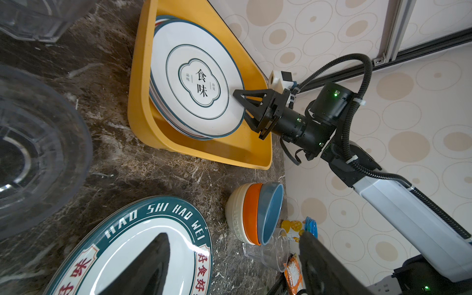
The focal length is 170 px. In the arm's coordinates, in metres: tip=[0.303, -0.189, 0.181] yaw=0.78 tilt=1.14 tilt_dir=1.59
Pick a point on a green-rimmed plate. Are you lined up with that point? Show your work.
Green-rimmed plate: at (128, 237)
Spot straight below the gripper: (115, 221)
Offset right in the picture: about 0.023 m
Offset up in the picture: about -0.020 m
Picture right, in the arm's axes = (cos(yaw), sin(yaw)) = (cos(0.78), sin(0.78)) = (0.711, 0.703)
Picture up, in the arm's axes = (-sin(yaw), cos(yaw)) = (-0.703, 0.711)
Move = offset right * picture right + offset up * picture up = 0.023 * (0.711, 0.703) + (-0.020) * (-0.703, 0.711) = (0.030, 0.002) m
New position = tip + move = (0.303, -0.189) + (0.030, 0.002) = (0.333, -0.187) m
Length of the move = sqrt(0.030^2 + 0.002^2) = 0.030 m
Lined up (within 0.02 m)? 0.030 >= 0.02, so no
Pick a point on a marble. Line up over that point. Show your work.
Marble: at (153, 173)
Spot straight below the gripper: (115, 221)
Offset right in the picture: about 0.051 m
Offset up in the picture: about 0.053 m
Picture right, in the arm's axes = (cos(yaw), sin(yaw)) = (cos(0.78), sin(0.78)) = (0.711, 0.703)
Picture up, in the arm's axes = (-sin(yaw), cos(yaw)) = (-0.703, 0.711)
Move = offset right * picture right + offset up * picture up = 0.051 * (0.711, 0.703) + 0.053 * (-0.703, 0.711) = (-0.001, 0.074) m
New position = tip + move = (0.303, -0.189) + (-0.001, 0.074) = (0.302, -0.115) m
Length of the move = sqrt((-0.001)^2 + 0.074^2) = 0.074 m
Lined up to begin with (within 0.02 m)? 0.074 >= 0.02, so no
